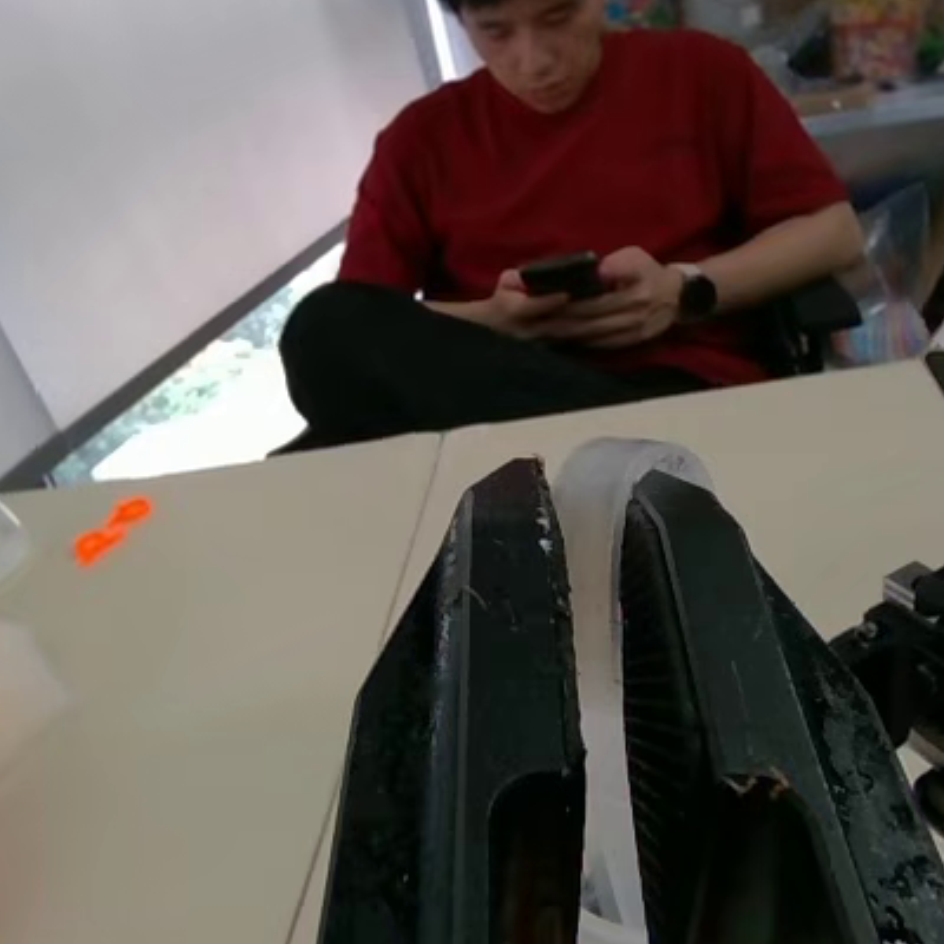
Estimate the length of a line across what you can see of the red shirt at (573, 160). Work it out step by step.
Actual size ≈ 51.3 cm
Edges: (360, 198), (797, 122)
Apparent size = √((797 - 360)² + (198 - 122)²) = 444 px
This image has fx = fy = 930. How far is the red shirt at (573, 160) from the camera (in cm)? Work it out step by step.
Depth = focal length · actual size / apparent size = 930 · 51.3 / 444 = 107.5 cm
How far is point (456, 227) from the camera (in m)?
1.09
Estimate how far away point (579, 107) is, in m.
1.04
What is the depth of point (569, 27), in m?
0.98
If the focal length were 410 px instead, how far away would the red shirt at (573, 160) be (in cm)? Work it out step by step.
Depth = focal length · actual size / apparent size = 410 · 51.3 / 444 = 47.4 cm
